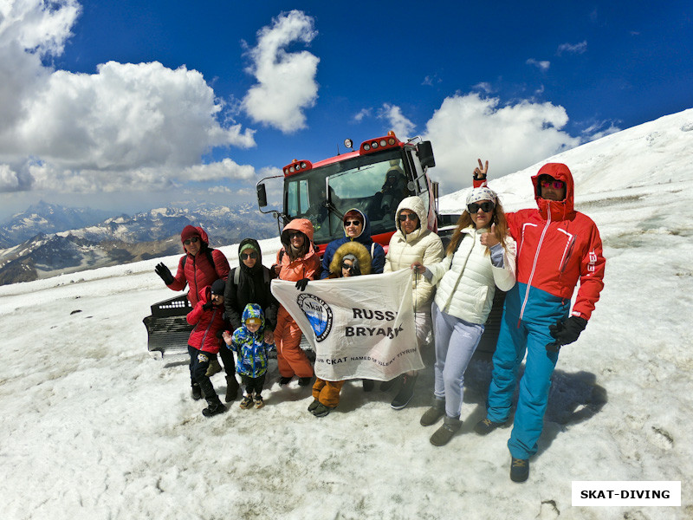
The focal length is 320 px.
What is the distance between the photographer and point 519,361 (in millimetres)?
3246

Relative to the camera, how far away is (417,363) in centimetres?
378

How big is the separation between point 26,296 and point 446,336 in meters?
17.0

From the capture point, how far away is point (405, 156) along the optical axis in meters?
5.71

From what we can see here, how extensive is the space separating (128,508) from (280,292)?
2375 mm

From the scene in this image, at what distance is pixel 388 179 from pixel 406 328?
3078 mm

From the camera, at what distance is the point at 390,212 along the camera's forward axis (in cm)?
564

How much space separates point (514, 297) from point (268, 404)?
331 cm

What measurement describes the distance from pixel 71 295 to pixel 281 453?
13.5 m

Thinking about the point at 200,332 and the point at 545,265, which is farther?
the point at 200,332

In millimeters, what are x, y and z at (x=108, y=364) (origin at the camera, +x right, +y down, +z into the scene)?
(-4256, 1868, 5699)

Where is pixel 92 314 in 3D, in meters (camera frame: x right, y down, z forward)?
(-7.17, 1.53, 8.98)

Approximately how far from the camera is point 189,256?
14.5 feet

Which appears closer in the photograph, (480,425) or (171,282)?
(480,425)

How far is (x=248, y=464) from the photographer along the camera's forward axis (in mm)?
3287

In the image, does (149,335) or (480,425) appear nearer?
(480,425)

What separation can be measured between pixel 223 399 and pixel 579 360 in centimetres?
488

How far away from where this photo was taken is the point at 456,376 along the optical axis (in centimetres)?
324

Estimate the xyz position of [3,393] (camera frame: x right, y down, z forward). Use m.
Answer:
(-5.30, 2.07, 4.92)

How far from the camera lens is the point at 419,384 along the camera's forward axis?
4406mm

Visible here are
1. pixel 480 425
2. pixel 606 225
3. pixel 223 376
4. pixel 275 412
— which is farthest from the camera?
pixel 606 225

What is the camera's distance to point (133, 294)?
1167 centimetres

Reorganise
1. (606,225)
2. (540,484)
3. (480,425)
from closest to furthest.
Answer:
(540,484), (480,425), (606,225)
